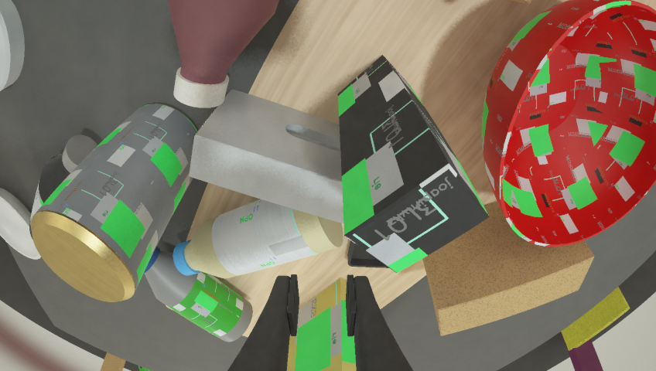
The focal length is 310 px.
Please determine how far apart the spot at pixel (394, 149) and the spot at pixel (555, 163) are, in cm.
17.5

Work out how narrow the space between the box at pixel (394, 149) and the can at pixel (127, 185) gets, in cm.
9.9

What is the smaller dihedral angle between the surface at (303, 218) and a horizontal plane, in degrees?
42

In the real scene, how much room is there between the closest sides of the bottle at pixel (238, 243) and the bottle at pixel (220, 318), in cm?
0.7

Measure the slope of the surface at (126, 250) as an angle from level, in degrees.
90

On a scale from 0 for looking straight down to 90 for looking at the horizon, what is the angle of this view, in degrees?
37

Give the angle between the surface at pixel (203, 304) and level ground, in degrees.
49

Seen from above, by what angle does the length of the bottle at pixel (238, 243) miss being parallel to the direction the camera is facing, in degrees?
64

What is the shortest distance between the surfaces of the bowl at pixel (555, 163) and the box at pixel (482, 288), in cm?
2.0

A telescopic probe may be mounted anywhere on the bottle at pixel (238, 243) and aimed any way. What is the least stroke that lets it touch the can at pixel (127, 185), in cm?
3.4

